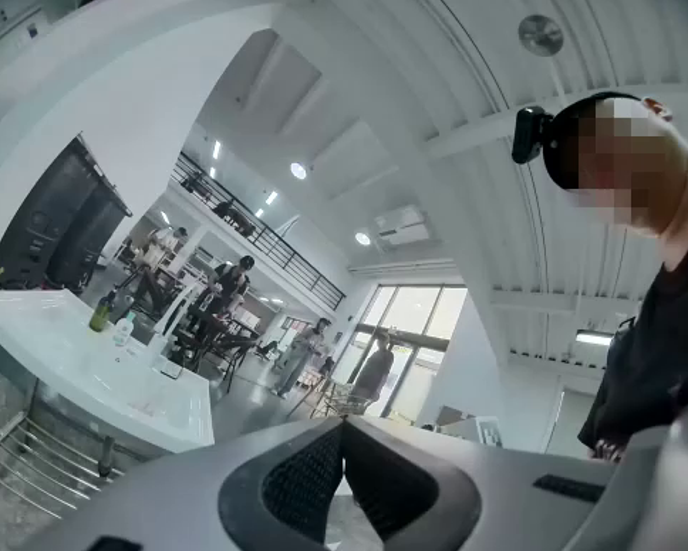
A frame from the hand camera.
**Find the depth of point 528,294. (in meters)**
1.90

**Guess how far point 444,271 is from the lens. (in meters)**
4.91

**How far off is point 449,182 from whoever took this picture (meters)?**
1.61

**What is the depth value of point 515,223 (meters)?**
1.54

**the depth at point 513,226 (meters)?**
1.57

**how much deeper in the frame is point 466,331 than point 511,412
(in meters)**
1.42

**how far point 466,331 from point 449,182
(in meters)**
3.15

